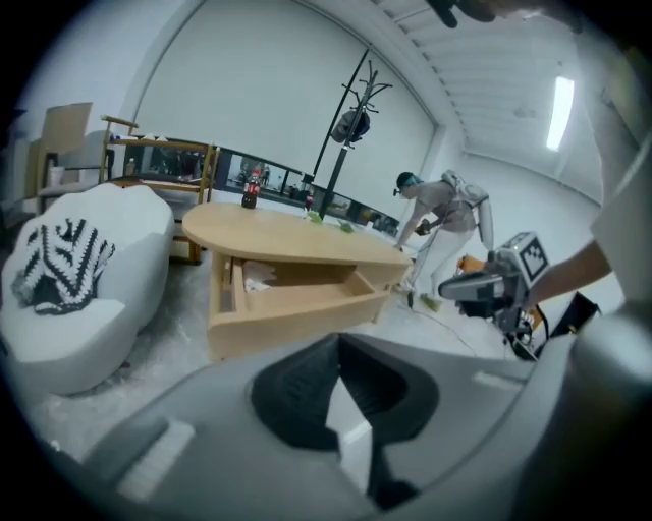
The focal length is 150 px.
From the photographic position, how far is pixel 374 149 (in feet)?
5.161

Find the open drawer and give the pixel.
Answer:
[295,301]

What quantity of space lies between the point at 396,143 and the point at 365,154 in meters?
0.595

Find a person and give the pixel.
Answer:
(438, 218)

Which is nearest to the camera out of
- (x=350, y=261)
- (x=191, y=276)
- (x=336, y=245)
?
(x=350, y=261)

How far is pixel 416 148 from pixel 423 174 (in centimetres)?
44.9

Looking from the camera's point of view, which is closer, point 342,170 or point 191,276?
point 191,276

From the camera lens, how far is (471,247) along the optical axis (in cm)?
229.5

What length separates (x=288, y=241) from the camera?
0.386 metres

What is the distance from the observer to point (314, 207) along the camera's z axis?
5.729 ft

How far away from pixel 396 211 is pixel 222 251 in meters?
2.485

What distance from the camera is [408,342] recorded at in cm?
81.5

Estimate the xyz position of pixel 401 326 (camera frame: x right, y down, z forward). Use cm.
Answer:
(46.3, 46.9, 94.9)

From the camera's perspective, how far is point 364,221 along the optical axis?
2203 mm

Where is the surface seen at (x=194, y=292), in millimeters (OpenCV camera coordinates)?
(-676, 169, 583)

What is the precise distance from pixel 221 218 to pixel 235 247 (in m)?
0.195

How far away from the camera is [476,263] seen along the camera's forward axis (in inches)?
81.42

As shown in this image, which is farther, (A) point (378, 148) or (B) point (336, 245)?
(A) point (378, 148)

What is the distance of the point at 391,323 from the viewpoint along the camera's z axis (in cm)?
95.2
